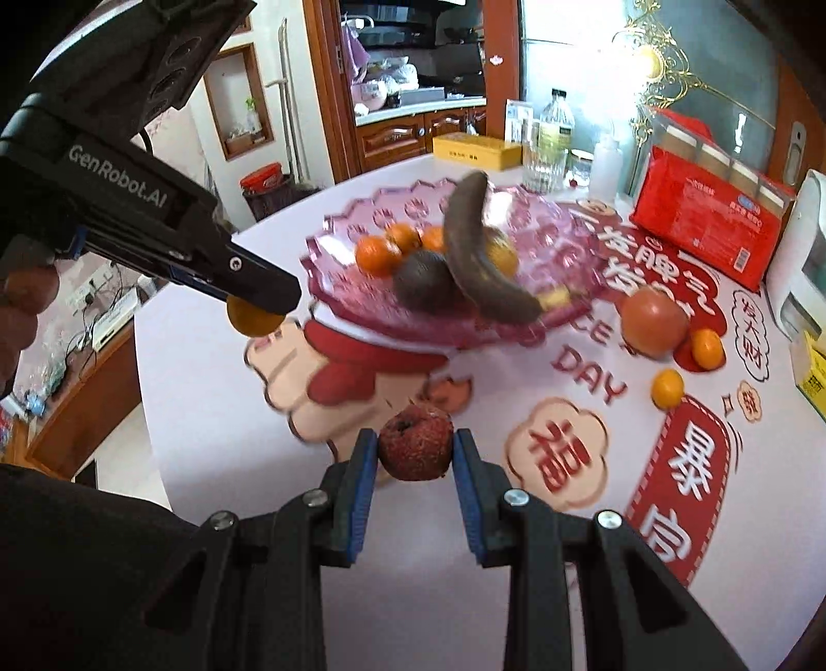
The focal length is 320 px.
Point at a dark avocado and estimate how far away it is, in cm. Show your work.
Location: (423, 280)
Edge pixels: (396, 295), (450, 272)
Span in pixels = √((450 − 396)² + (295 − 272)²) = 59 px
Physical span ≈ 4.9 cm
Distance from the camera = focal length × physical span ÷ span in pixels = 320 × 4.9 ÷ 59 = 26.6 cm
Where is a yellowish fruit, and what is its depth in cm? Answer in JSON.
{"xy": [666, 387], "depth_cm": 19.9}
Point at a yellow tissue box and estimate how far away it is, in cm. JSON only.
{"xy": [486, 152], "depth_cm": 54.0}
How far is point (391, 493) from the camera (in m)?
0.197
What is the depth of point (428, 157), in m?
0.630
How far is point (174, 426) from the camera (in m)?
0.236
